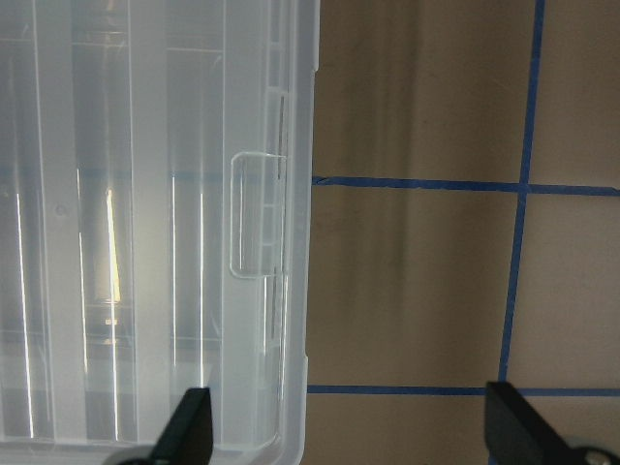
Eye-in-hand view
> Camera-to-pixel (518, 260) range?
Approx. 50.9 centimetres
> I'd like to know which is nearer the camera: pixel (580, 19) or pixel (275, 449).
Pixel (275, 449)
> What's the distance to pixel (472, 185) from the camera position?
Approx. 49.4 centimetres
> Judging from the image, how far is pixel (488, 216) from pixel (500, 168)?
Approx. 5.4 centimetres
